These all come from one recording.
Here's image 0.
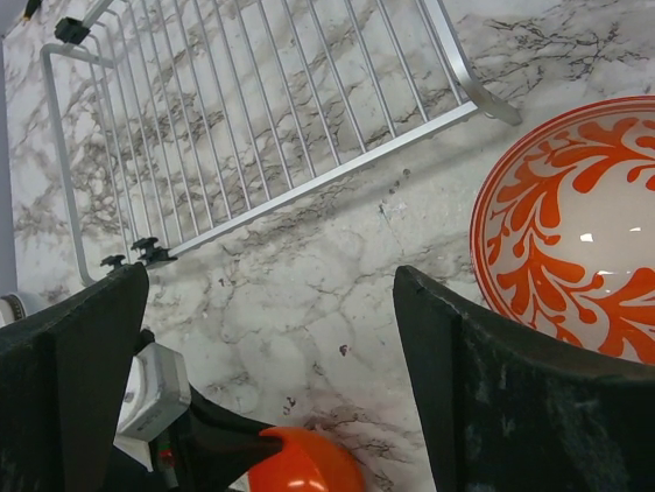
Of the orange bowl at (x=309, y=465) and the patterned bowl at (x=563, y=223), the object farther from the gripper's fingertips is the orange bowl.
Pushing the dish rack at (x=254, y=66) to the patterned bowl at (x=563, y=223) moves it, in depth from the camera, closer
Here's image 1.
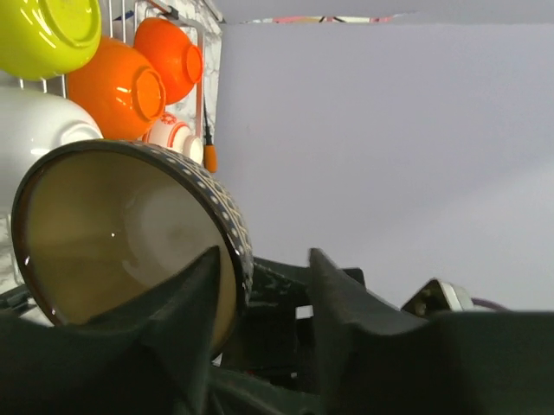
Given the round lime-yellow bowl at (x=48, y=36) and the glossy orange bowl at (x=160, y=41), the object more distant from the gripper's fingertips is the glossy orange bowl.
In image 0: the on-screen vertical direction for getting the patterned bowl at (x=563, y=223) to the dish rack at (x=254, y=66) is up
